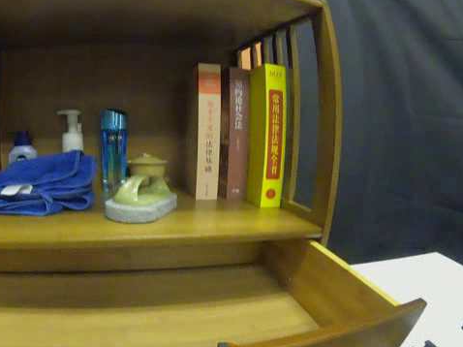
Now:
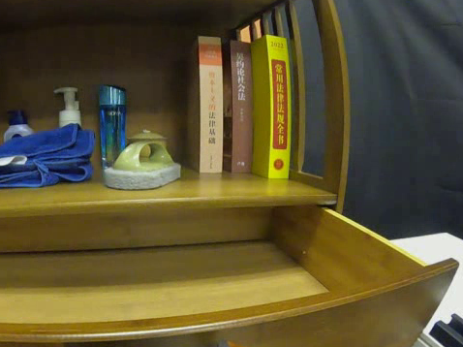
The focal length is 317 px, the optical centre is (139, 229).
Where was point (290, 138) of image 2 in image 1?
[282, 168]
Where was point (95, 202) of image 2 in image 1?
[96, 237]
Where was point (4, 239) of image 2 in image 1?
[10, 260]
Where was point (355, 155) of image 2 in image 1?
[351, 173]
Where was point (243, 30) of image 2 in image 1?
[244, 54]
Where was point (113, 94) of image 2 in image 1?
[115, 118]
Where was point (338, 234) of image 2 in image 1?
[321, 266]
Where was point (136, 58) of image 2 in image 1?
[138, 80]
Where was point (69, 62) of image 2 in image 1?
[72, 82]
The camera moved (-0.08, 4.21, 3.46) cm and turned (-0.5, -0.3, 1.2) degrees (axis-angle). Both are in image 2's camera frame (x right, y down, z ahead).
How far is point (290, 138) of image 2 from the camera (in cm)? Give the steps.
In image 1: (282, 168)
Lens distortion: too large to triangulate
Depth by eye ≈ 46.9 cm
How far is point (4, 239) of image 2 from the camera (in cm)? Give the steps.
In image 1: (10, 260)
Lens distortion: too large to triangulate
Depth by eye ≈ 48.3 cm
